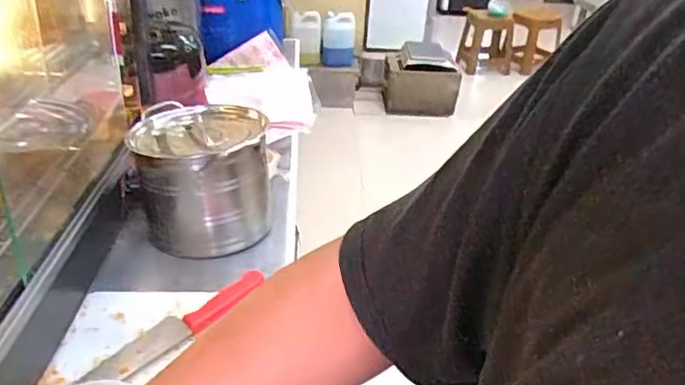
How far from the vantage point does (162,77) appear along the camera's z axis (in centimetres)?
126.6

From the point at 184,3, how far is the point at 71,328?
1058 mm

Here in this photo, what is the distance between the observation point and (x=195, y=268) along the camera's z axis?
0.939 meters

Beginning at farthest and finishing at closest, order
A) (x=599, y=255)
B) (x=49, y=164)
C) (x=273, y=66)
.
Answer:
(x=273, y=66) > (x=49, y=164) > (x=599, y=255)

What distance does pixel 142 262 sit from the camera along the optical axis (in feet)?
3.180

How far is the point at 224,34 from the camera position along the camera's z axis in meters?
1.819

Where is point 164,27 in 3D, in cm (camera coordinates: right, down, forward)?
(-37.3, -34.5, 126.1)

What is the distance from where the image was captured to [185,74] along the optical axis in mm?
1281

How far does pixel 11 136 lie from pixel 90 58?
0.411 m

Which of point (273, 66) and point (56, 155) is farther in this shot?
point (273, 66)

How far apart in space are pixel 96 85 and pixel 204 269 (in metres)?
0.584

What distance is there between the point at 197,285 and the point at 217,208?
120 millimetres

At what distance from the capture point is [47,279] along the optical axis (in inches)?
29.02

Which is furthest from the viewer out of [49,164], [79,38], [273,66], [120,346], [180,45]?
[273,66]

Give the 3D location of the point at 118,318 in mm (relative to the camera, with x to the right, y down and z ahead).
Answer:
(-309, 173, 828)

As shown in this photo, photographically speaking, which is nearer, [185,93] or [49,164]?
[49,164]

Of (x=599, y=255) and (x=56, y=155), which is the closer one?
(x=599, y=255)

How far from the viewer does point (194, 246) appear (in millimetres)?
945

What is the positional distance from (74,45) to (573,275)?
115.4 centimetres

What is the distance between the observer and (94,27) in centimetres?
114.6

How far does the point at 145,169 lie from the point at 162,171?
3.7cm

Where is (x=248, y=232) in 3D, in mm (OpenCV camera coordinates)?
(-155, 66, 993)

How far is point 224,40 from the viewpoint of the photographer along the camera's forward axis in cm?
183.3
